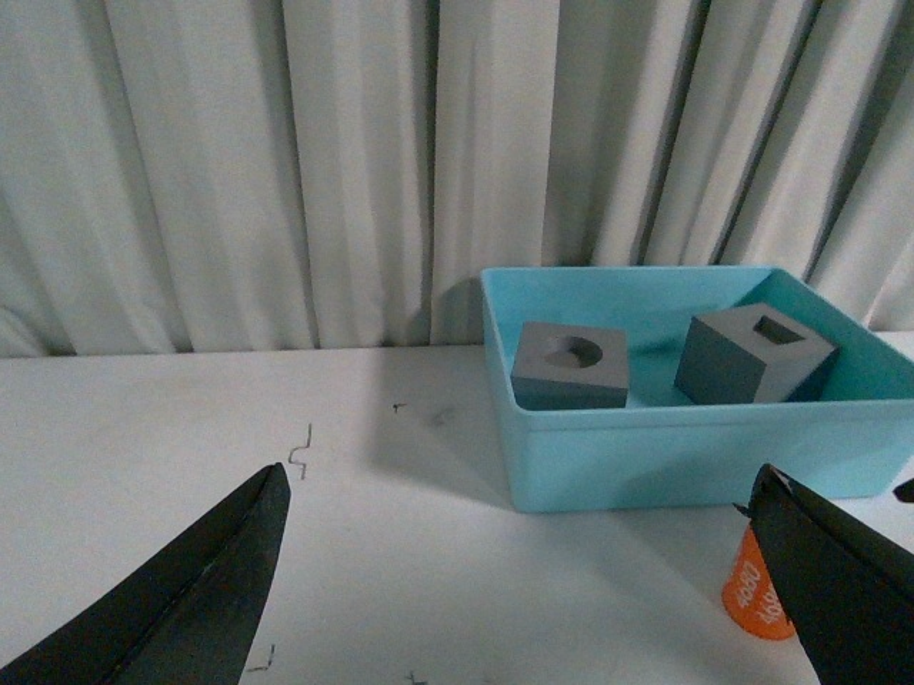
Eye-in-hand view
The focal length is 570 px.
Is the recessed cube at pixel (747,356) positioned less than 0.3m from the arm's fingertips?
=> No
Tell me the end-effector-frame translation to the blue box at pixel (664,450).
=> 0.138m to the right; 0.191m down; 0.233m forward
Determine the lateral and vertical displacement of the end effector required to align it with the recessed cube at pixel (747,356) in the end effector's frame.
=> 0.236m to the right; 0.172m down
